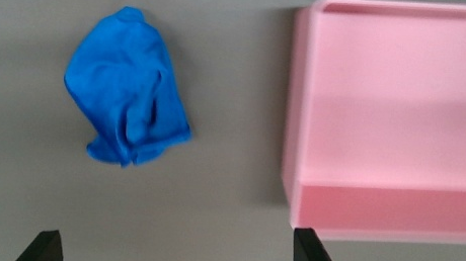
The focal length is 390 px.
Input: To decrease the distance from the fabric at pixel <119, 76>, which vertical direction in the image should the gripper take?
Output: up
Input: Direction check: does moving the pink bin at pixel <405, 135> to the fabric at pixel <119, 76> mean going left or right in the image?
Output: left
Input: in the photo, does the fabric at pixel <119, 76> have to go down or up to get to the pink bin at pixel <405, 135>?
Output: down
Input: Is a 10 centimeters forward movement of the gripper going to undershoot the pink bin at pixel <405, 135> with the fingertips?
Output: yes
